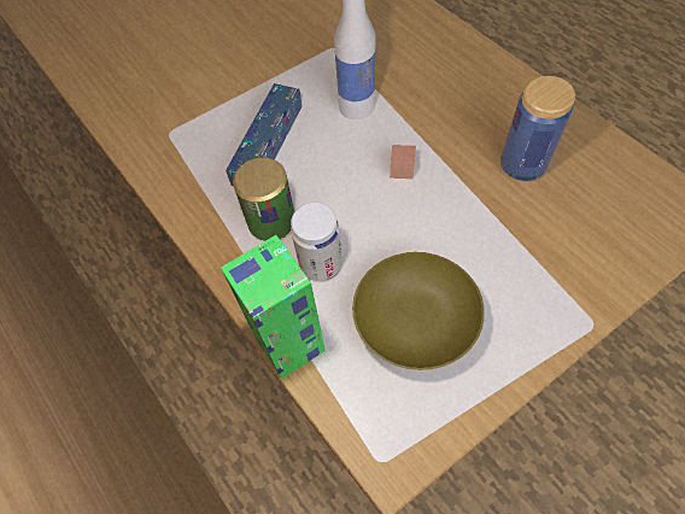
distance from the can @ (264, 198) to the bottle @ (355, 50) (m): 0.26
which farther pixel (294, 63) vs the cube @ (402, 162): pixel (294, 63)
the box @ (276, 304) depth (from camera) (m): 0.57
